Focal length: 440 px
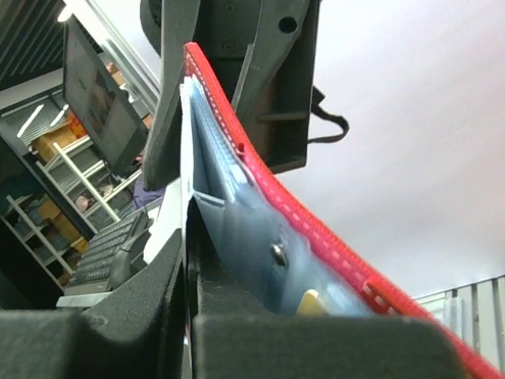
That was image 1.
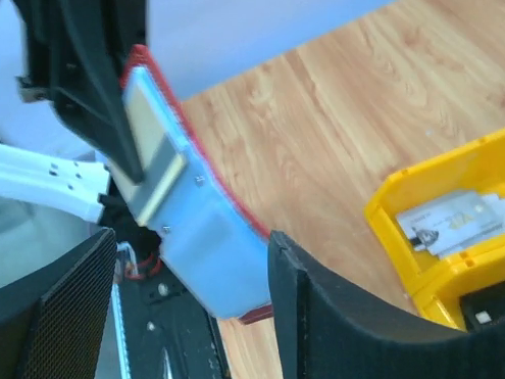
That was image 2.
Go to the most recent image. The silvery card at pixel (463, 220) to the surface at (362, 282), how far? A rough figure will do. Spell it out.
fourteen centimetres
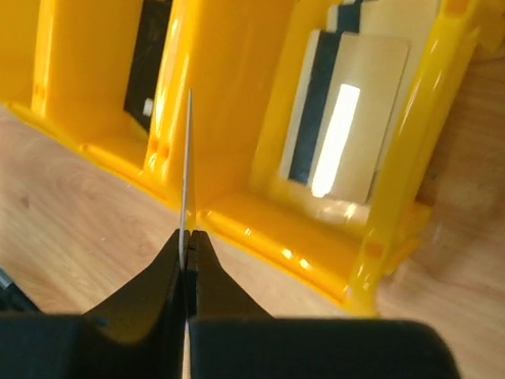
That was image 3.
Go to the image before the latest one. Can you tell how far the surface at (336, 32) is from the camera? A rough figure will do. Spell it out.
seventy-nine centimetres
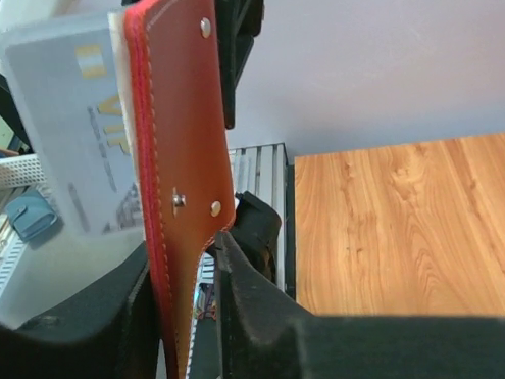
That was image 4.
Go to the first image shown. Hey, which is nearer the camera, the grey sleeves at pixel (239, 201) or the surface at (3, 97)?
the grey sleeves at pixel (239, 201)
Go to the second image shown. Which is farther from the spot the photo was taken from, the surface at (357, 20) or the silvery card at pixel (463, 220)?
the surface at (357, 20)
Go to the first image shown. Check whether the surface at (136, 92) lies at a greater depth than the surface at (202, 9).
yep
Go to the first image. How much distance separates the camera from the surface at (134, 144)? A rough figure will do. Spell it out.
sixty-seven centimetres
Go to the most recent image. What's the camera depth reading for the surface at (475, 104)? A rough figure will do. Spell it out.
seventy-four centimetres
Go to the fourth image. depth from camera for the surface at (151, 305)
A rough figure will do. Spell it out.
ten centimetres
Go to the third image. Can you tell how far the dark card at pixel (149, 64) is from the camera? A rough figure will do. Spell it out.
thirty-one centimetres
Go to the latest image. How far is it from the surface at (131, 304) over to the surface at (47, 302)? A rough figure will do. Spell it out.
sixty-seven centimetres
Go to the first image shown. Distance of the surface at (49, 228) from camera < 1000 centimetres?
yep
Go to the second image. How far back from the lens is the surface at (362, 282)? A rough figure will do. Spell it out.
fifty-four centimetres
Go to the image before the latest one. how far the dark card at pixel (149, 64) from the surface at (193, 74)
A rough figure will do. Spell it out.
twelve centimetres
